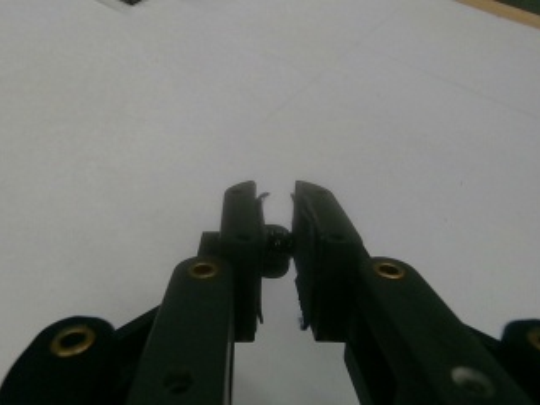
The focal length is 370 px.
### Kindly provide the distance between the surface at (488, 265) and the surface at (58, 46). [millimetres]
305 mm

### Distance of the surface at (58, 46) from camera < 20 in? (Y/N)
Y

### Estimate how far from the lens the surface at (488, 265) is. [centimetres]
18.5 cm

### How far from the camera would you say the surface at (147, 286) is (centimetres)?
15.4 cm

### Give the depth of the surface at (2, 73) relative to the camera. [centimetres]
23.0 cm

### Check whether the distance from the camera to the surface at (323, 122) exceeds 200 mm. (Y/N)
Y

